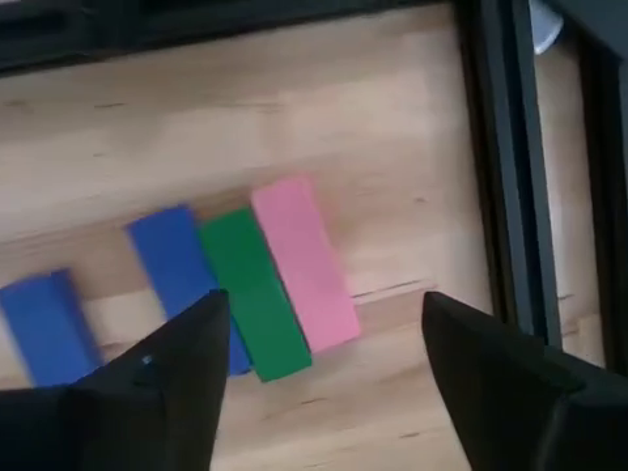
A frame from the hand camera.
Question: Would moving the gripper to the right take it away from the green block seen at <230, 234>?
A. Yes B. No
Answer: A

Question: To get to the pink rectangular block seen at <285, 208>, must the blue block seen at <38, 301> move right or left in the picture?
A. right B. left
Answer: A

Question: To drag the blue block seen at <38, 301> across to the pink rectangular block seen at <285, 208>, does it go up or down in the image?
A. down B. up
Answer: B

